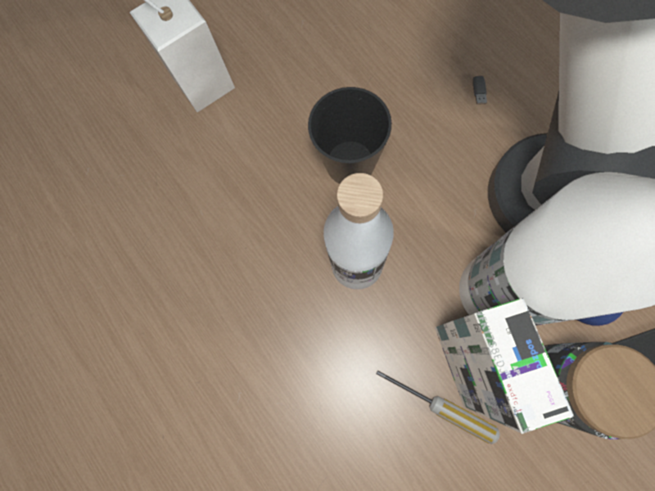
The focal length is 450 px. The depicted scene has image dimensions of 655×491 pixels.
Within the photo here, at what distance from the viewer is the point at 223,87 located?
1.864 feet

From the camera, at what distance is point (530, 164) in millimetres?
481

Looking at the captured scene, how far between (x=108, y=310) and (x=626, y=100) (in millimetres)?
532

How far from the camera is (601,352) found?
0.372 meters

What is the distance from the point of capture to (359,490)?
0.464 meters

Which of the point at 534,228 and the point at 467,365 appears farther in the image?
the point at 467,365

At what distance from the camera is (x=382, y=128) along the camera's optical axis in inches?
18.94

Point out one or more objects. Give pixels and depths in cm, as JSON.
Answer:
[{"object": "cup", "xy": [350, 131], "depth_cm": 53.3}, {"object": "box", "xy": [503, 367], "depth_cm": 32.2}, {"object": "bottle", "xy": [358, 232], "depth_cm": 33.1}, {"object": "plug", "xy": [480, 90], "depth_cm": 55.4}]

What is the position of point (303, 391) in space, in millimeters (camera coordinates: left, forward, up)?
(26, 490, -159)

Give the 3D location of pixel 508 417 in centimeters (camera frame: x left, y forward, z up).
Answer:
(-13.3, 33.2, -12.7)

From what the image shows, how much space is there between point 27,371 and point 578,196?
575 millimetres

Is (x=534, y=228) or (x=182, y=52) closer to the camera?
(x=534, y=228)

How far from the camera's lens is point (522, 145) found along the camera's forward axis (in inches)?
19.93

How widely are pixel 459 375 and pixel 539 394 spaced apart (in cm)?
13.5

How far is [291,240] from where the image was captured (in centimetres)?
53.1

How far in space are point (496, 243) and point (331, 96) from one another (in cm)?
22.4

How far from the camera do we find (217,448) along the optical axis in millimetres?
481

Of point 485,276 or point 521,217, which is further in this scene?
point 521,217
